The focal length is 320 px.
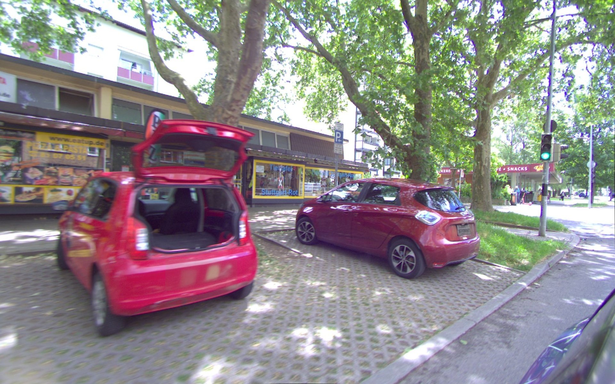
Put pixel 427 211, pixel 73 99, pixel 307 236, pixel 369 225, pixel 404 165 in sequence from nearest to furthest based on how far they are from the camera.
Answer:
pixel 427 211 < pixel 369 225 < pixel 307 236 < pixel 404 165 < pixel 73 99

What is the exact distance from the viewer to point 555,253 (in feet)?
22.9

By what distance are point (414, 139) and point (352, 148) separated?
130 feet

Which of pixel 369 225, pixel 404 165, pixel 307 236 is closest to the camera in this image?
pixel 369 225

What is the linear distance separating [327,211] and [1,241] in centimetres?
615

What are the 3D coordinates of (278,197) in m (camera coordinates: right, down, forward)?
(-1.18, 0.44, 15.14)

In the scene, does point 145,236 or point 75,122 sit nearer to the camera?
point 145,236

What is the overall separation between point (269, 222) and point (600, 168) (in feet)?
123

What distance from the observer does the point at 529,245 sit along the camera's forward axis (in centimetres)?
691

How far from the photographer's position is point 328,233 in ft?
21.7

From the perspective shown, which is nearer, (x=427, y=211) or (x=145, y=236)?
(x=145, y=236)

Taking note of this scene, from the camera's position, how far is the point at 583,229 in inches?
485

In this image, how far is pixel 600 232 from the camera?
37.1 ft

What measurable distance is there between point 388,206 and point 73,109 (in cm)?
996

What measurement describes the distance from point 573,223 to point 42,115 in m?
19.9

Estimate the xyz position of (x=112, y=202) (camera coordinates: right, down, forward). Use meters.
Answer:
(-2.23, 0.15, 3.72)

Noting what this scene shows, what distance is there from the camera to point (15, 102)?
8280 millimetres

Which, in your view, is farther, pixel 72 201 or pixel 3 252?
pixel 3 252

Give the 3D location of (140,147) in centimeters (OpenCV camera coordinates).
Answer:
(-145, -36, 284)

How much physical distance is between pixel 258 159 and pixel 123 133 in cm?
580

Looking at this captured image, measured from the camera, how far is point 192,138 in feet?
10.8

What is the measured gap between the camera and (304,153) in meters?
15.8

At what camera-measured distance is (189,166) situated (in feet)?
11.1
